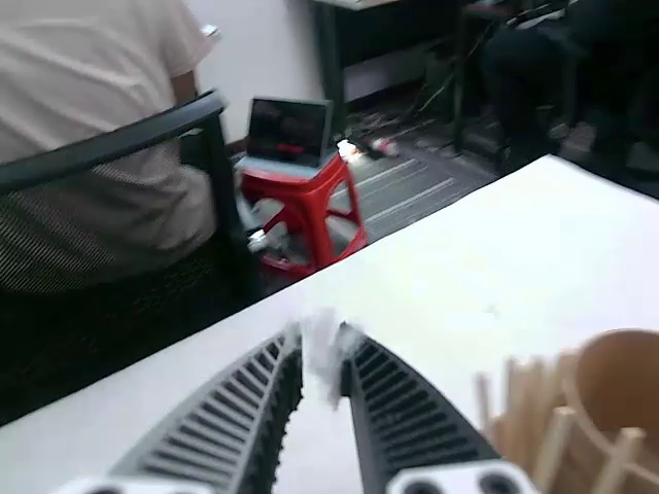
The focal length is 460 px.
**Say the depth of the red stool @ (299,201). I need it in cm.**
134.0 centimeters.

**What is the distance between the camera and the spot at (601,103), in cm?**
156.2 centimeters.

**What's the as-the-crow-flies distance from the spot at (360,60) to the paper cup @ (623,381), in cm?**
226.9 centimeters.

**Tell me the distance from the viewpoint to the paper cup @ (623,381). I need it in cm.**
23.2 centimeters.

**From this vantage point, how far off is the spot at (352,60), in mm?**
2247 millimeters.

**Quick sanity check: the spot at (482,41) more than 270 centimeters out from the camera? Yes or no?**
No.

